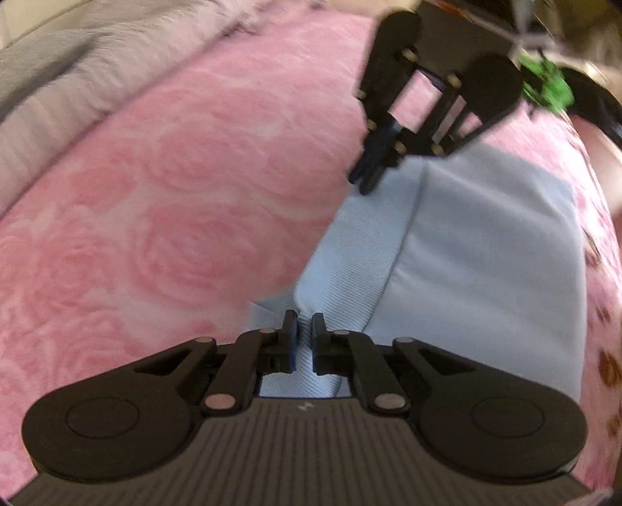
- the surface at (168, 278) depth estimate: 20 cm
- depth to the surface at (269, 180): 26 cm
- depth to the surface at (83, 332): 17 cm
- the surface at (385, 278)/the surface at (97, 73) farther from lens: the surface at (97, 73)
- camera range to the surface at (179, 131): 29 cm
